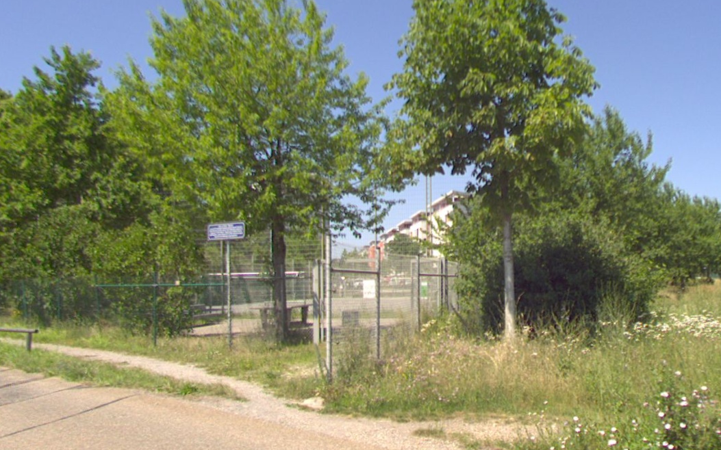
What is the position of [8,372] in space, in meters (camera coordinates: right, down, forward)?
(-6.11, 2.53, 12.44)

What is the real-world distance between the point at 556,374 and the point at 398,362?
2920 mm

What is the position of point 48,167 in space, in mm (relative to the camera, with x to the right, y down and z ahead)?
(-13427, -2361, 31314)

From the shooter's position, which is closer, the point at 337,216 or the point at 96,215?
the point at 337,216

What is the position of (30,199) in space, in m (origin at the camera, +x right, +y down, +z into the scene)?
(-12.83, -0.94, 28.22)

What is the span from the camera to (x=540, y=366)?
8.25 m

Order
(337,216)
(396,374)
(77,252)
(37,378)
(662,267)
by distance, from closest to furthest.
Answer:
1. (396,374)
2. (37,378)
3. (662,267)
4. (337,216)
5. (77,252)

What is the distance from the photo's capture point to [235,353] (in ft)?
45.6

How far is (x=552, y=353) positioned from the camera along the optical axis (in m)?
9.97

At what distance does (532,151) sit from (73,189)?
26.1 metres

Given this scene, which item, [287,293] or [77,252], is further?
[77,252]

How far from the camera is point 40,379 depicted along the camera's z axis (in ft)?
37.0

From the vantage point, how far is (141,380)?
1041cm

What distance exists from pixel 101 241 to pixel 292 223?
28.0 ft

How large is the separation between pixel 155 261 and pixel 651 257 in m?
13.5

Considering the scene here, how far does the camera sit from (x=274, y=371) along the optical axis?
11.5m

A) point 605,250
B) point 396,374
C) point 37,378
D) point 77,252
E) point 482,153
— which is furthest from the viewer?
point 77,252

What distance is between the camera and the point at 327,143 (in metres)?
17.5

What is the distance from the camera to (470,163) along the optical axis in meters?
11.6

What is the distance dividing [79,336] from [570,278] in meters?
15.3

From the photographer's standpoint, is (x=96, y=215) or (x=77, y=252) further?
(x=96, y=215)

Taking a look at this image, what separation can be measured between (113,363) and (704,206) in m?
66.6

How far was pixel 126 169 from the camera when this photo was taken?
99.0 ft
